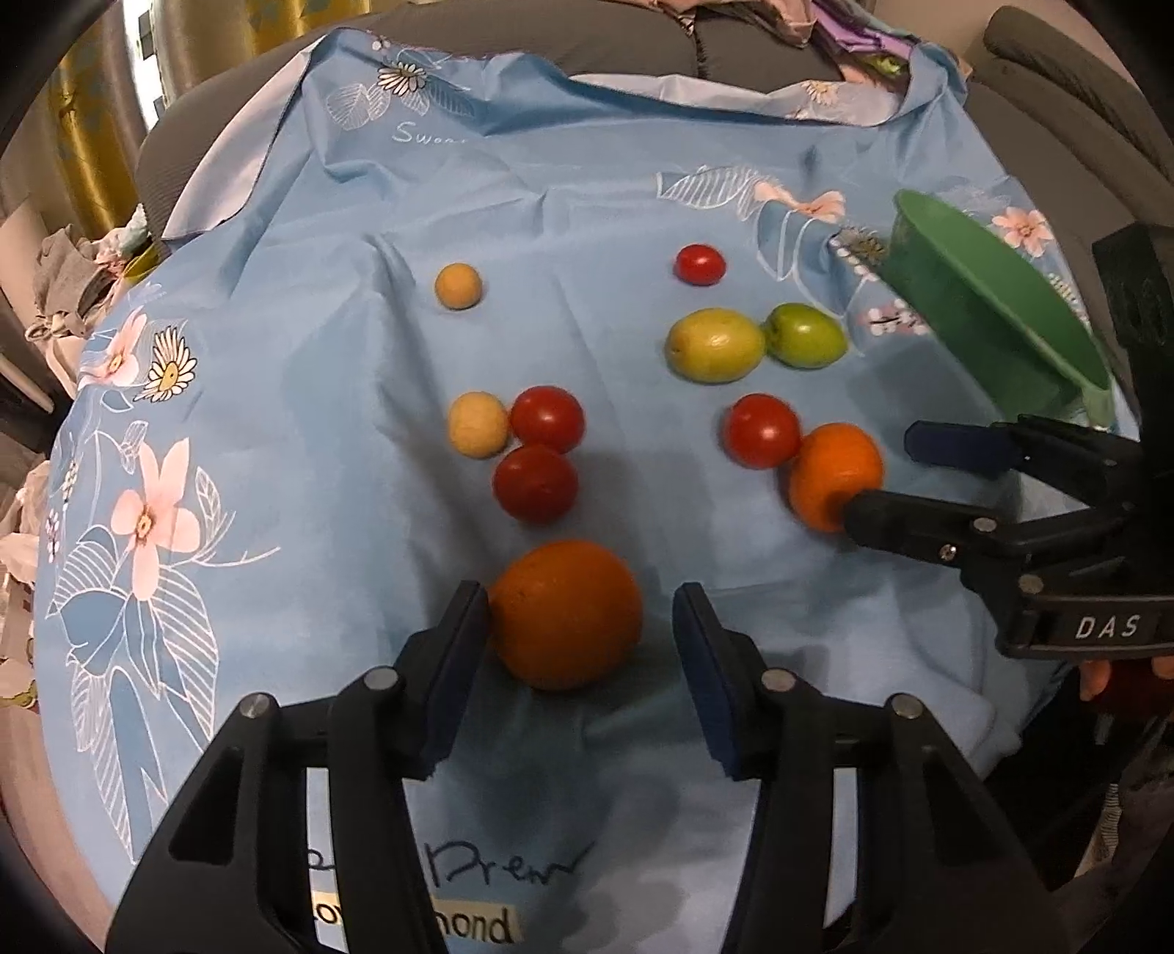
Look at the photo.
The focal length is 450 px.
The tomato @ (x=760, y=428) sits 16cm from the camera.
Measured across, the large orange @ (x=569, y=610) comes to 4cm.
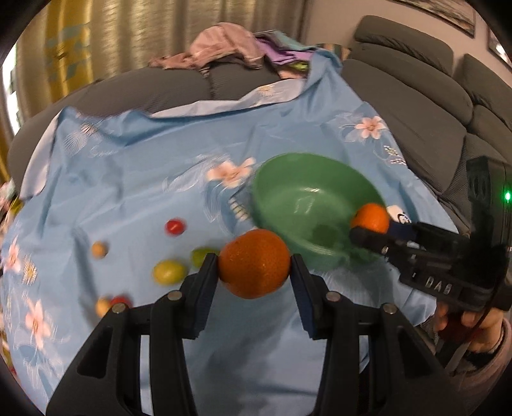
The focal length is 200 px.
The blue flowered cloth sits 32cm from the camera.
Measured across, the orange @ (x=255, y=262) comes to 4cm.
